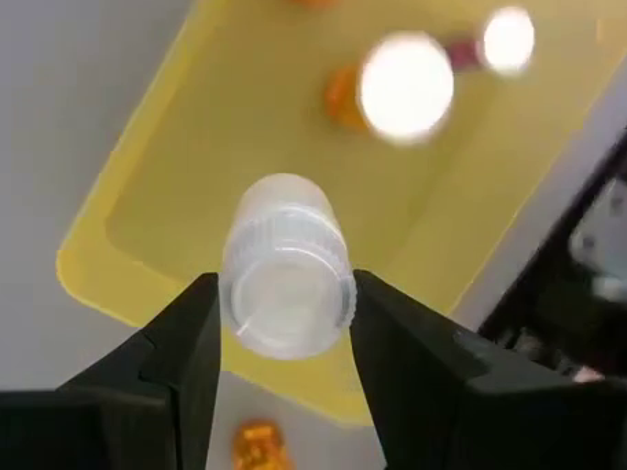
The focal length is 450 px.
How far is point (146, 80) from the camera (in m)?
0.253
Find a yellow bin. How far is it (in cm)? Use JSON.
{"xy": [230, 125], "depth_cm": 26.1}
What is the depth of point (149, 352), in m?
0.068
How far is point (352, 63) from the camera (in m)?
0.258
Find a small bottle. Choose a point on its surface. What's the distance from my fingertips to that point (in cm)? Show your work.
Where the fingertips would meet: pixel (293, 296), depth: about 10.9 cm
Small bottle: pixel (388, 92), depth: about 20.1 cm
Forward = object depth - fingertip depth = 20.1 - 10.9 = 9.2 cm
Right of the fingertips: about 5.2 cm
Down from the fingertips: about -7.6 cm
Straight-line distance = sqrt(forward^2 + right^2 + down^2) = sqrt(9.2^2 + 5.2^2 + (-7.6)^2) = 13.0 cm
